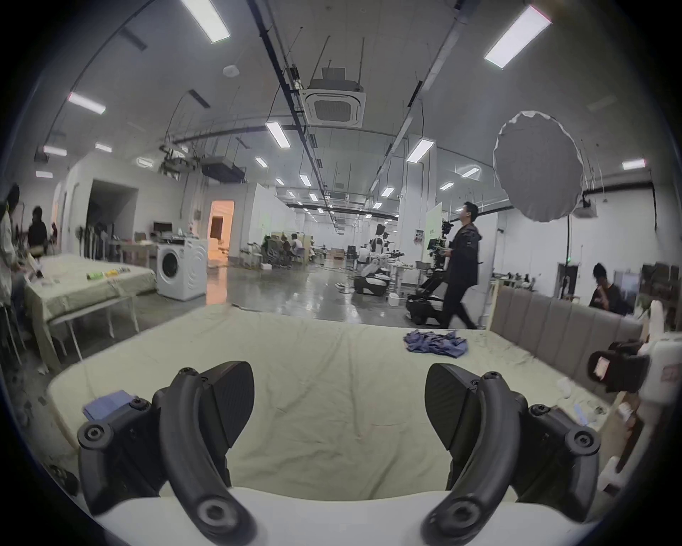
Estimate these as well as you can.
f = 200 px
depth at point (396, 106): 4.26m
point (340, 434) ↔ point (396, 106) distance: 6.59m
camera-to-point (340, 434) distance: 0.37m
